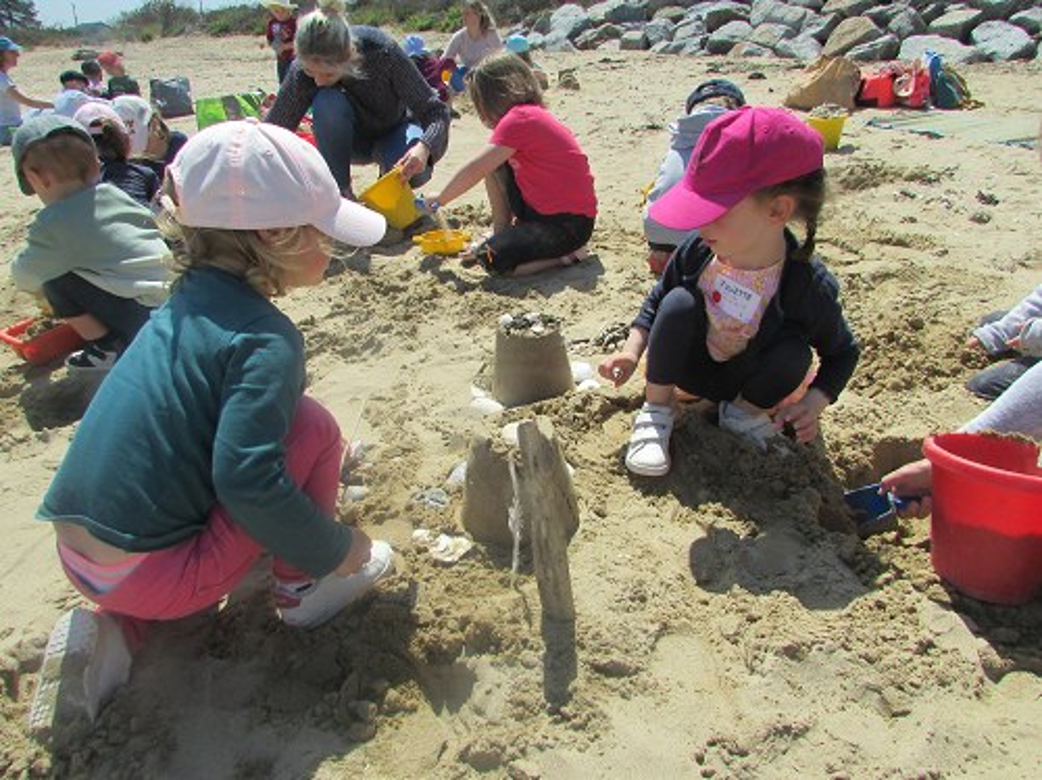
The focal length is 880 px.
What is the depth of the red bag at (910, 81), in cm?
704.7
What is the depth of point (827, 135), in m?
5.703
